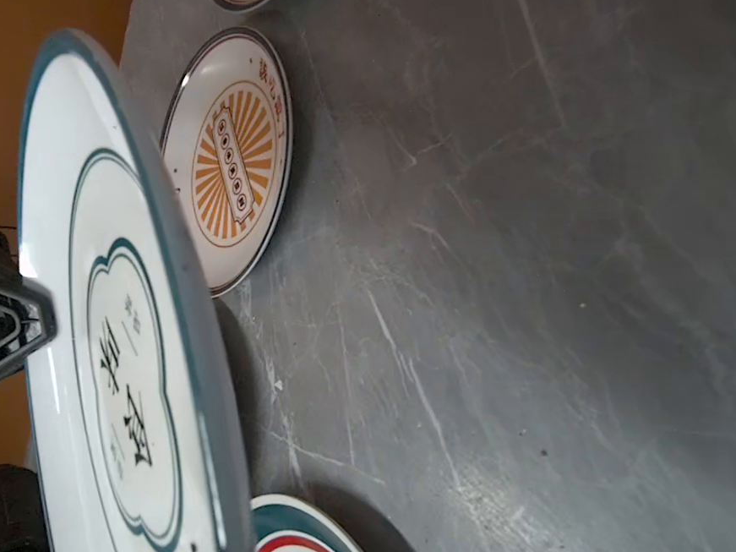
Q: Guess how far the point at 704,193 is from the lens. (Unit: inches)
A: 8.9 inches
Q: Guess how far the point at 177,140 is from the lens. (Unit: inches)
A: 17.7 inches
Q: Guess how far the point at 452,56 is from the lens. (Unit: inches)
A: 11.5 inches
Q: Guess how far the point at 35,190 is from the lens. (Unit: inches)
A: 6.7 inches
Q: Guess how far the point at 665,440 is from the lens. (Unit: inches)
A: 9.0 inches
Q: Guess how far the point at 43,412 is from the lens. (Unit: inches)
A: 8.2 inches
